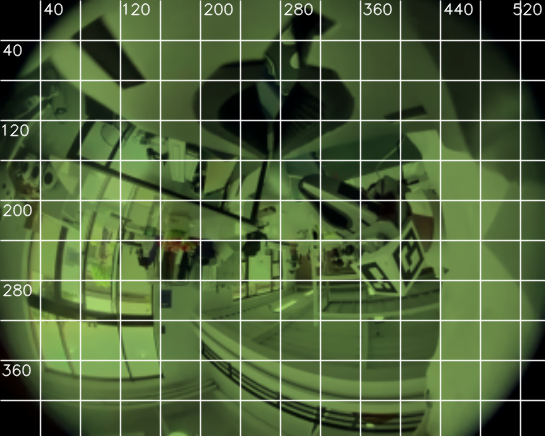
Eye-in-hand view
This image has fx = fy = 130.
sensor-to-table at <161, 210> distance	54 cm
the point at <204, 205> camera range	57 cm
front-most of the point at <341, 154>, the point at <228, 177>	the point at <341, 154>
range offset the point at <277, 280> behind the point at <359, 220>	535 cm
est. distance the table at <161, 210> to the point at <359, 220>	78 cm
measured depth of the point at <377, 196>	14 cm
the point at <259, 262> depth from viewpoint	542 cm
